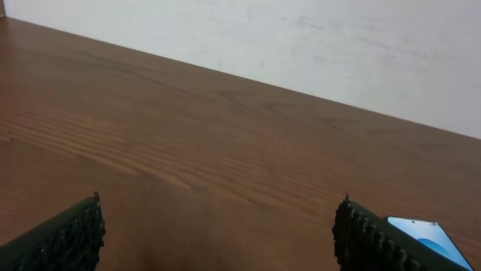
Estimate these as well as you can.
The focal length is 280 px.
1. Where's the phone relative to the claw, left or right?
right
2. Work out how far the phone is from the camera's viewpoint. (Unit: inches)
13.0 inches
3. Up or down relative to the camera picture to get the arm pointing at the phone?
down
